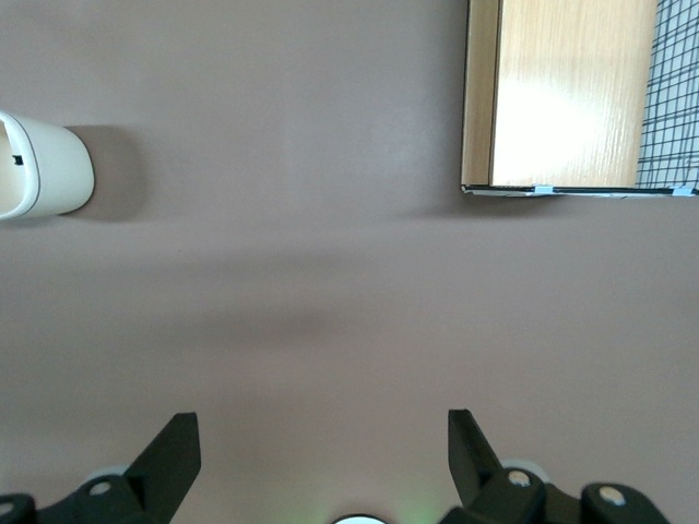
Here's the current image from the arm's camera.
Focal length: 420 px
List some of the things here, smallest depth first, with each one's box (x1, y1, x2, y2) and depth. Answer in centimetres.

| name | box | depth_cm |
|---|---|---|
| wooden box | [462, 0, 657, 191] | 43.4 |
| white cup | [0, 110, 94, 221] | 51.1 |

